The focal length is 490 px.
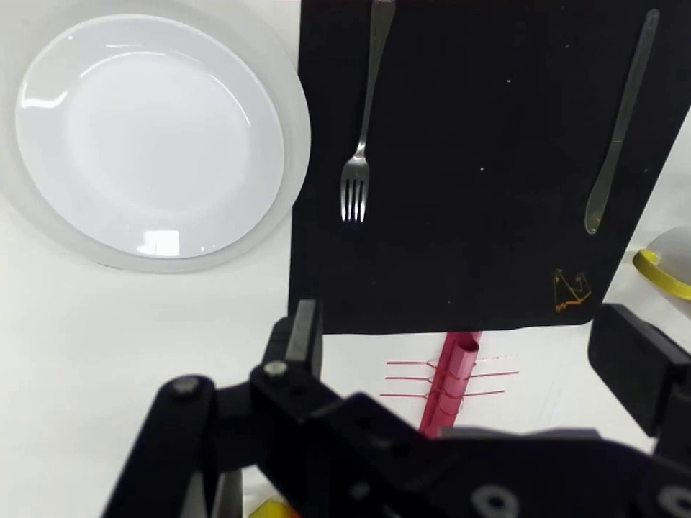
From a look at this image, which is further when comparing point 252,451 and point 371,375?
point 371,375

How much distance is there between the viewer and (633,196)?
1.655 ft

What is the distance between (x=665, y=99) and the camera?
45.1 cm

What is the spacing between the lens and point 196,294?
482 mm

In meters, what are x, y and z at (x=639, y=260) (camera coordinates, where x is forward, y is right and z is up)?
(0.515, 0.313, -0.001)

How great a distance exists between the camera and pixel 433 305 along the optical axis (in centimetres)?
53.5

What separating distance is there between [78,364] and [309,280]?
0.248 m

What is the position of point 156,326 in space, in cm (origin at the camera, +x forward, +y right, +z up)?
(49.5, -18.7, -6.8)

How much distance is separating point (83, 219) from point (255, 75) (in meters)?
0.183

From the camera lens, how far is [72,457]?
0.567 m

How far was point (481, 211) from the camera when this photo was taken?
18.92 inches

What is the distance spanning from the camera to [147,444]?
0.090 m

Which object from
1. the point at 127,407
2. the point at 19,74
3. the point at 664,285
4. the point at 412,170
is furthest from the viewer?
the point at 127,407

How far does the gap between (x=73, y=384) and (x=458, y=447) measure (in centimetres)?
53.2

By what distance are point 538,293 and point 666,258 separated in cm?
13.4

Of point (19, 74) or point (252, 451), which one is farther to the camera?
point (19, 74)

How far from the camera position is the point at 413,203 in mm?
463

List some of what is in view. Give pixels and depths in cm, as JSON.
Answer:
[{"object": "fork", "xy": [355, 168], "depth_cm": 43.5}, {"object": "larger white plate", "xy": [296, 144], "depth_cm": 39.8}, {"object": "pink tube", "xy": [453, 380], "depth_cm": 57.8}, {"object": "knife", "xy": [613, 144], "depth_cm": 46.6}, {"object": "black mat", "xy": [472, 238], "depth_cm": 49.6}, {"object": "smaller white plate", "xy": [149, 137], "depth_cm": 38.8}]
